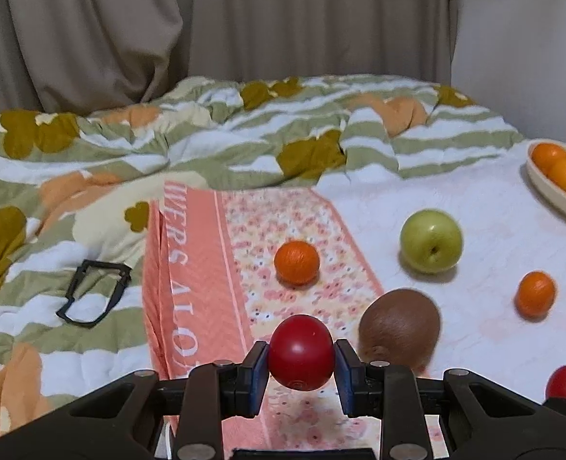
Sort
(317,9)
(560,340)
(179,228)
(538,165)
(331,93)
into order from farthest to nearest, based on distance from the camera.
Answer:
(317,9) → (331,93) → (538,165) → (179,228) → (560,340)

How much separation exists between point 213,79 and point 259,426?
135.1 centimetres

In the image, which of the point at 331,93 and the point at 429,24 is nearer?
the point at 331,93

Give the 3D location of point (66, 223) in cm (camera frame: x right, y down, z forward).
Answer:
(-43.1, -2.4, 62.6)

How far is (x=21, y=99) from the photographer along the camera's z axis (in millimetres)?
1023

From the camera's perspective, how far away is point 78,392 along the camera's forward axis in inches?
16.05

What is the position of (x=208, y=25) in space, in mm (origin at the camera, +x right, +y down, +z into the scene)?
(-281, -764, 1163)

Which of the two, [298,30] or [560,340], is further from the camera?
[298,30]

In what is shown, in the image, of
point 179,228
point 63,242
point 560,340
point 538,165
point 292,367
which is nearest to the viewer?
point 292,367

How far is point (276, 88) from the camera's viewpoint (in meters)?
1.199

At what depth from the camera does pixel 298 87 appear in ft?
3.771

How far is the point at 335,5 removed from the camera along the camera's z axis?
1.227 m

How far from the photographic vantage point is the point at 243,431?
19.8 centimetres

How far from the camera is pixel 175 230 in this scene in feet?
1.127

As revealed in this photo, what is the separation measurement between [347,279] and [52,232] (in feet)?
2.023

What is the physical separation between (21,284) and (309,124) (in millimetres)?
772

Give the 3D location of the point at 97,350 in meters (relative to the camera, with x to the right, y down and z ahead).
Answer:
(-0.274, 0.168, 0.454)

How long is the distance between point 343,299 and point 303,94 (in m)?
0.971

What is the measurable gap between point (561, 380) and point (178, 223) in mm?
343

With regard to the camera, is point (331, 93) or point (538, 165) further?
point (331, 93)

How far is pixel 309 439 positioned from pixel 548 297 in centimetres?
21.6

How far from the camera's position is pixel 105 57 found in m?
1.061

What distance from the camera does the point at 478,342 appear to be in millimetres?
233
